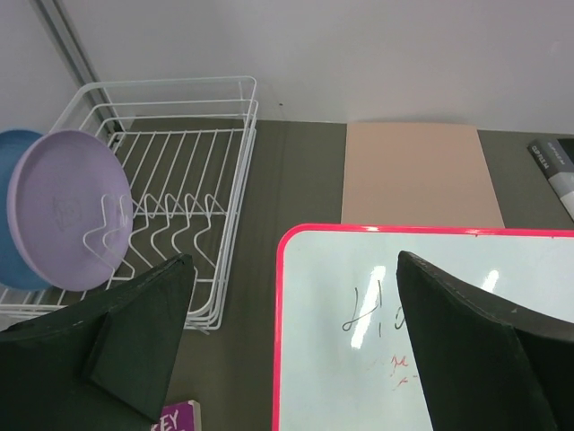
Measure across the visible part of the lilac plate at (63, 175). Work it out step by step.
Physical size ≈ 19.0 cm
Edges: (69, 130), (69, 290)
Size in pixels = 290 − 130 = 160 px
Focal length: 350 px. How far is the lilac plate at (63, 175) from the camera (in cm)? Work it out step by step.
Depth = focal length × physical size / size in pixels = 350 × 19.0 / 160 = 41.6 cm
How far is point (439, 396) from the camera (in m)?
0.105
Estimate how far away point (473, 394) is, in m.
0.084
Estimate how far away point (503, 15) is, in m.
0.509
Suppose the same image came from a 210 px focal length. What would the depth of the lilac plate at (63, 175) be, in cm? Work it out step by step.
Depth = focal length × physical size / size in pixels = 210 × 19.0 / 160 = 24.9 cm
